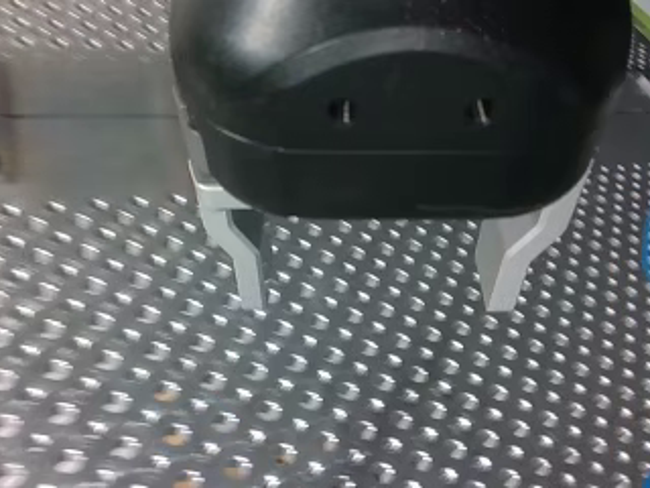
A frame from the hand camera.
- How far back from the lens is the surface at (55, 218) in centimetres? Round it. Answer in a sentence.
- The surface at (55, 218) sits about 30 centimeters away.
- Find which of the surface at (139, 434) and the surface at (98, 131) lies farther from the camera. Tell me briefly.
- The surface at (98, 131).
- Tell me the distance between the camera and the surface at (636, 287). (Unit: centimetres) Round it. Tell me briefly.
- Around 40 centimeters.
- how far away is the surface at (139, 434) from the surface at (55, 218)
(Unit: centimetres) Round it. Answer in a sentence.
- I get 12 centimeters.
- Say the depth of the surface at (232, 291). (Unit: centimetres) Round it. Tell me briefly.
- Approximately 31 centimeters.
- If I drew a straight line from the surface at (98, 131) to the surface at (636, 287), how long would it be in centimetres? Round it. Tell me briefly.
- Best guess: 35 centimeters.
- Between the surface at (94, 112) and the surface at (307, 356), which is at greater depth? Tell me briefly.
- Farther: the surface at (94, 112)
